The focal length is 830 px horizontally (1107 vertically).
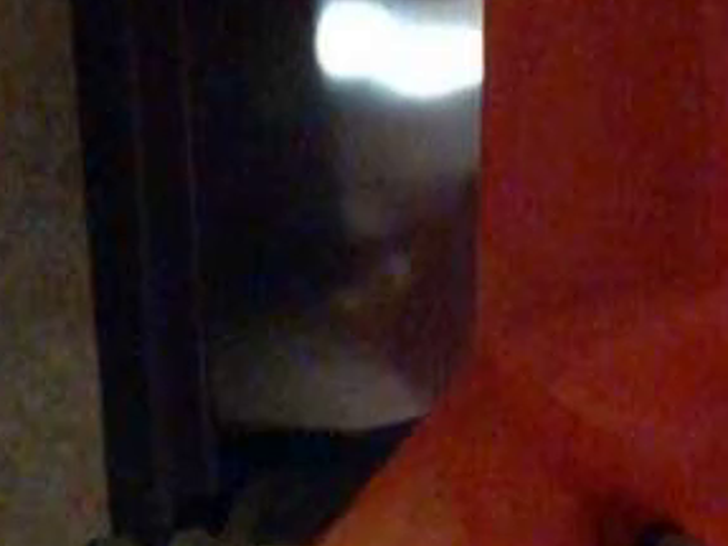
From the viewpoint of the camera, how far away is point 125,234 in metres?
0.419

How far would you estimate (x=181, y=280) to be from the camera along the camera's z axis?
41.5 cm

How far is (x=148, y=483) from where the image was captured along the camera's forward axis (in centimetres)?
43.0

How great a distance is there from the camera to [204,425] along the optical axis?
1.382 feet

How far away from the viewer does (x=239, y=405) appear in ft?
1.460

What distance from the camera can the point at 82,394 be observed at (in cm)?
42.2

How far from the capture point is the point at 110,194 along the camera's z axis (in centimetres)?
42.1

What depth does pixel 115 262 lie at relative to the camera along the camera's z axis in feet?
1.386

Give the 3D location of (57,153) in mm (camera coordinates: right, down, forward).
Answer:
(-152, -45, 413)

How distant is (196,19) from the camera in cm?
40.8

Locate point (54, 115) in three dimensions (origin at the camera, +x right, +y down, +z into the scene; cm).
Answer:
(-15.4, -5.9, 41.2)

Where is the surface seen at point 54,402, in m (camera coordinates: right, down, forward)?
(-0.150, 0.047, 0.406)
